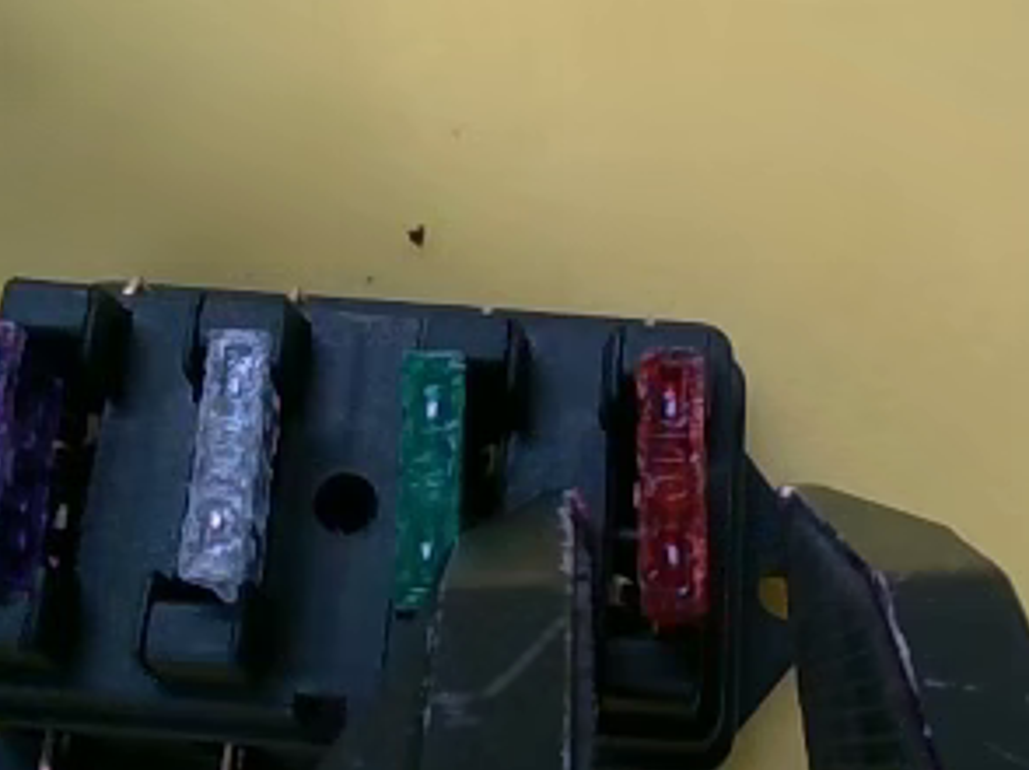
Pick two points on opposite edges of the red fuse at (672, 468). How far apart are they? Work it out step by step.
True span ≈ 2.1 cm
Endpoints: (672, 355), (672, 628)
Span in pixels = 628 - 355 = 273 px
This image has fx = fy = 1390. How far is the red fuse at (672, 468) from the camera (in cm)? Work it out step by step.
Distance = focal length · true span / span in pixels = 1390 · 2.1 / 273 = 10.7 cm
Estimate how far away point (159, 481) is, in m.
0.11
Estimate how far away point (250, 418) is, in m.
0.10
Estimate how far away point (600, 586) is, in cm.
10.8
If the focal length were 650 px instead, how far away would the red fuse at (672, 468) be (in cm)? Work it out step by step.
Distance = focal length · true span / span in pixels = 650 · 2.1 / 273 = 5.0 cm
